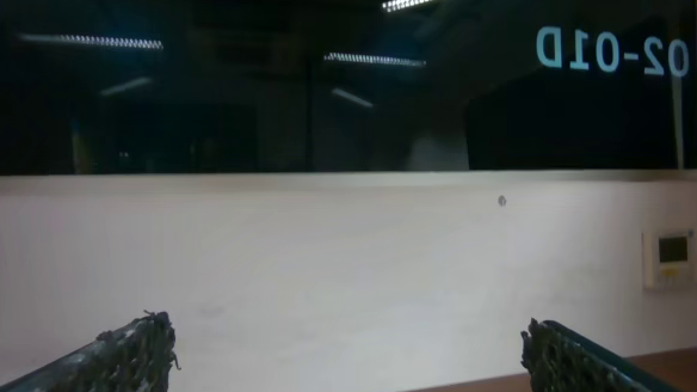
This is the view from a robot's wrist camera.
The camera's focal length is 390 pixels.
Question: Who's farther from the camera here, the point at (x=454, y=109) or the point at (x=635, y=53)?
Answer: Out of the point at (x=454, y=109) and the point at (x=635, y=53), the one further from the camera is the point at (x=635, y=53).

Question: camera to the point at (x=401, y=234) longer than camera to the point at (x=680, y=138)?
Answer: nope

Question: Check: the point at (x=160, y=341) nearer than 18 cm to camera?
Answer: yep

Question: Relative to the camera, is the point at (x=234, y=106) farther off than the point at (x=653, y=282)?
Answer: nope

Question: I want to know how far the point at (x=653, y=282) is from the point at (x=454, y=109). I need it in cm.
Answer: The real-world distance between the point at (x=653, y=282) and the point at (x=454, y=109) is approximately 56.8 cm.

